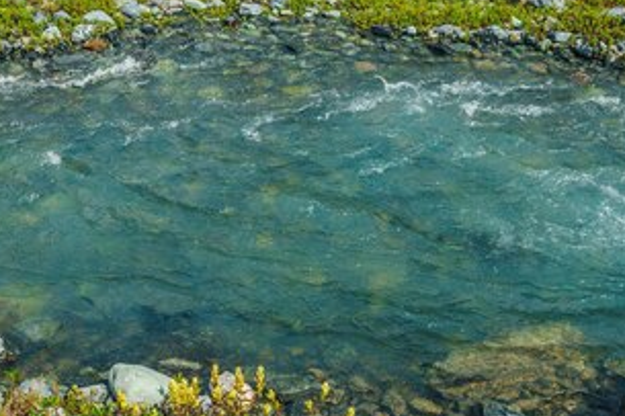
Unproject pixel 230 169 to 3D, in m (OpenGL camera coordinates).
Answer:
(-1.08, 0.51, -11.23)

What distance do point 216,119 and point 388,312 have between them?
461cm

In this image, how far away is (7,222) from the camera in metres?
10.1

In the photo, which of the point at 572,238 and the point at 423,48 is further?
the point at 423,48

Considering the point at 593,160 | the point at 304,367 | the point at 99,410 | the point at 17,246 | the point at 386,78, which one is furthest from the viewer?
the point at 386,78

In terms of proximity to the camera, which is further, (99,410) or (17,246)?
(17,246)

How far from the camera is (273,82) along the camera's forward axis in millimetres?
13381

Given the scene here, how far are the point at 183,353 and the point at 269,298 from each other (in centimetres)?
121

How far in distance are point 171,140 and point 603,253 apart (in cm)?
567

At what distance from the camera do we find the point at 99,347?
8279 millimetres

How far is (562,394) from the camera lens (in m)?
7.94

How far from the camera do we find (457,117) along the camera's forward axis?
12.5 meters

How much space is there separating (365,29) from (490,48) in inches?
84.9

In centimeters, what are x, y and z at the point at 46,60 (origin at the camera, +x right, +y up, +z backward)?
(-447, 246, -1400)

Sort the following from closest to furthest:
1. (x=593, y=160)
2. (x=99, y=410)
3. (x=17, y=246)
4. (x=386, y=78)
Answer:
1. (x=99, y=410)
2. (x=17, y=246)
3. (x=593, y=160)
4. (x=386, y=78)

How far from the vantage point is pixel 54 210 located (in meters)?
10.4

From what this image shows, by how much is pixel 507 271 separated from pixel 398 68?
529cm

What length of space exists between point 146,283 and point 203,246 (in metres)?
0.88

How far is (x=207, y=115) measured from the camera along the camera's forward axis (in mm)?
12400

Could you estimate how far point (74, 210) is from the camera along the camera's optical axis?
34.1 ft

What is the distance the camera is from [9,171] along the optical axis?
11.0 meters

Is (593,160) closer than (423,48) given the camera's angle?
Yes

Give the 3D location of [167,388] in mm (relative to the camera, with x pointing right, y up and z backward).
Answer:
(-1227, -1501, -7332)
